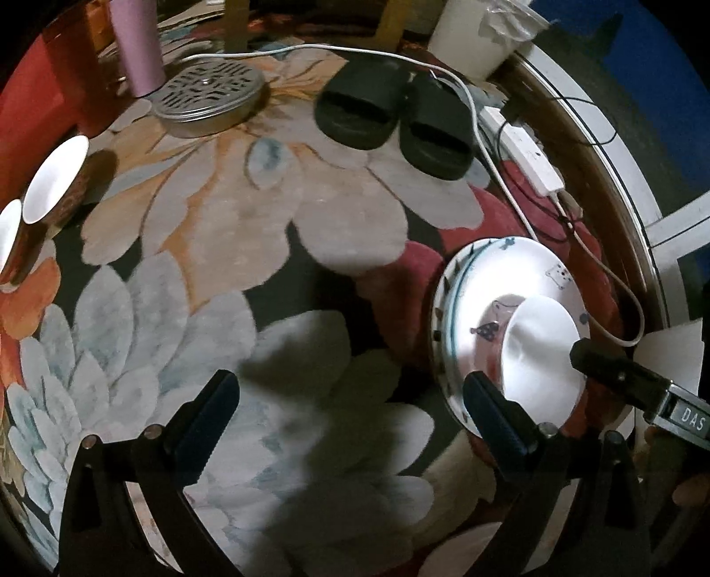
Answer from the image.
the spot at (410, 224) depth (inches) = 10
true distance the spot at (269, 228) to the spot at (539, 344) (inches) = 10
the spot at (460, 293) to the spot at (325, 96) dist (inches) = 10
nearer the camera, the spot at (539, 344) or the spot at (325, 96) = spot at (539, 344)
distance the spot at (409, 152) to the spot at (410, 224) (inches) = 4
estimated depth of the spot at (409, 152) (inches) = 11
